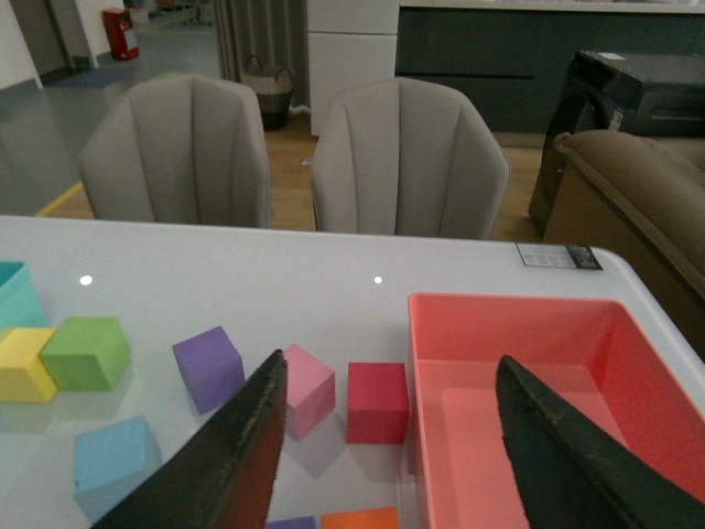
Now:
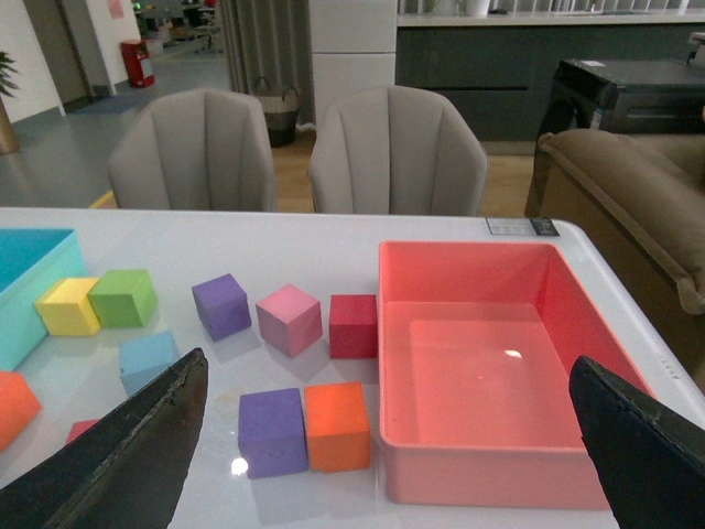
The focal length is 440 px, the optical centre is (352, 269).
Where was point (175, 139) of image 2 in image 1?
[157, 132]
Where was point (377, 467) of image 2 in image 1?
out of view
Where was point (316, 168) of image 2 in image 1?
[318, 171]
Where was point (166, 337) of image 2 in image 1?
[138, 427]
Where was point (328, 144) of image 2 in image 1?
[332, 146]
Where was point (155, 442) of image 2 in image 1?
on the gripper
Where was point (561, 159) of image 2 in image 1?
[579, 162]
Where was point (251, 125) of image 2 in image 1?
[244, 119]
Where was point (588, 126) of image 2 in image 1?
[607, 126]
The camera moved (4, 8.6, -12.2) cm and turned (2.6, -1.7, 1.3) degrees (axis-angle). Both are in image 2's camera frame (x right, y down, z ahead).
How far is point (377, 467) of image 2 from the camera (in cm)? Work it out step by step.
Match in image 1: out of view, so can't triangulate
Estimated depth ≈ 44.4 cm
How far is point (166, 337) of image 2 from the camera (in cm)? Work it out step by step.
Match in image 1: (138, 427)
Lens distortion: small
With the camera's turn undone = (138, 427) rotated by (-2.6, 1.7, -1.3) degrees = (154, 452)
Disparity in y = 452 − 337 = 115 px
Pixels from centre = 452 − 269 = 183 px
Depth = (focal length × move down − pixels from centre × move ahead) / disparity = (440 × 8.6 − 183 × (-12.2)) / 115 = (3784 − (-2232.6)) / 115 = 6016.6 / 115 = 52.3 cm
